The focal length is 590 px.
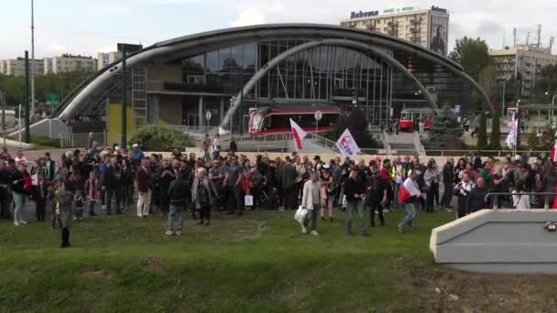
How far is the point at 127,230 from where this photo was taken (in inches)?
528

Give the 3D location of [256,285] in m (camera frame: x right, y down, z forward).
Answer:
(-0.37, 2.14, 9.89)

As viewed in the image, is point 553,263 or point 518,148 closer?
point 553,263

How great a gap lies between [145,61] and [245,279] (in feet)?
159

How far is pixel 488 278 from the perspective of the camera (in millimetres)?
10633

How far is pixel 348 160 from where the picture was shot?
640 inches

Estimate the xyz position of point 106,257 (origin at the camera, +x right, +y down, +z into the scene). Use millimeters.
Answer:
(-2994, 1765, 10359)

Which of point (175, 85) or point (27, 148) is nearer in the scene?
point (27, 148)

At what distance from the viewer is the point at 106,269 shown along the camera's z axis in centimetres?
1003

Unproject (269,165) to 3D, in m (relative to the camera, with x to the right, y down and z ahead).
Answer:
(-0.24, 0.24, 16.64)

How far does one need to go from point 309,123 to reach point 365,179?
36.9 m

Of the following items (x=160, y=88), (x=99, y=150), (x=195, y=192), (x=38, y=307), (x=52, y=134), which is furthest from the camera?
(x=160, y=88)

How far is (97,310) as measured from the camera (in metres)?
9.38

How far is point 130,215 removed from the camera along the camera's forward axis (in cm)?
1522

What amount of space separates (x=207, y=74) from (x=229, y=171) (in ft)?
156

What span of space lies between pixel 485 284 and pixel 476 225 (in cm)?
104

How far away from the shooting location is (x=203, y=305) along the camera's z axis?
955 cm

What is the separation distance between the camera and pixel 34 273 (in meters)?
9.84

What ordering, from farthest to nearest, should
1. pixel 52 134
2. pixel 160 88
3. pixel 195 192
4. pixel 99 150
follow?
pixel 160 88 > pixel 52 134 > pixel 99 150 > pixel 195 192

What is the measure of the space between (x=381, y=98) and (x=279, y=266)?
69.4 metres

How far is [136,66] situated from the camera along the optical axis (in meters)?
55.3

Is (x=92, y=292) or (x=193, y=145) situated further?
(x=193, y=145)

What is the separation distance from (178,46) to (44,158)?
4265 cm
